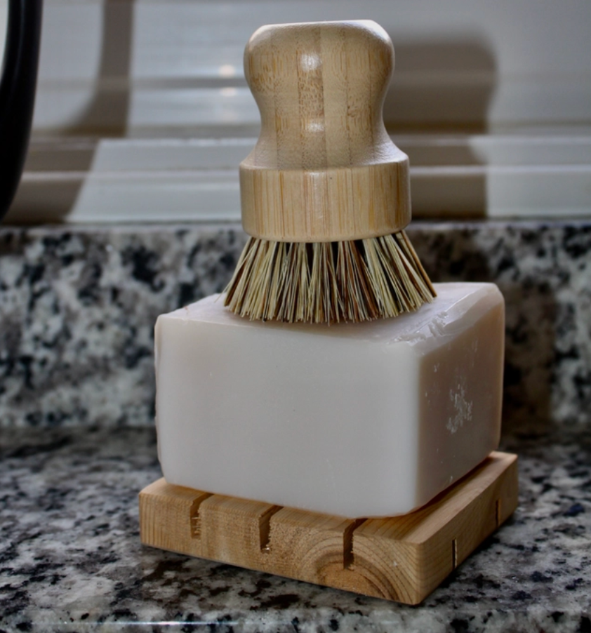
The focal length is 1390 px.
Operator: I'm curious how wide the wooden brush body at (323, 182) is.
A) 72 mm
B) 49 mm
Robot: B
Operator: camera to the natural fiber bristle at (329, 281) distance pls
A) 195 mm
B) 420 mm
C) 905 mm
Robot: B
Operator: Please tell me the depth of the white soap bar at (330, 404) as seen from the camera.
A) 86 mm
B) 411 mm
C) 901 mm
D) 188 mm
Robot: B
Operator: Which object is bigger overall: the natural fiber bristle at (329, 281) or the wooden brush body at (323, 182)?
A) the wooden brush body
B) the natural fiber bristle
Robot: A
